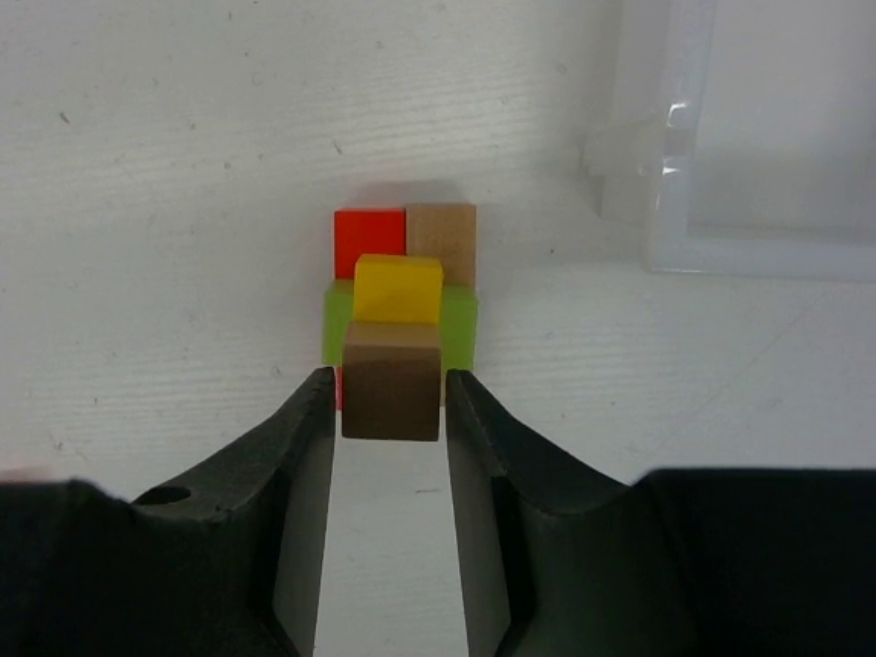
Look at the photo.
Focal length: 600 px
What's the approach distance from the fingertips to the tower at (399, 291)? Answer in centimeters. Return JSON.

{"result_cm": 2.8}

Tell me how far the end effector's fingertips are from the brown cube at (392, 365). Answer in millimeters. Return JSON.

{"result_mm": 5}

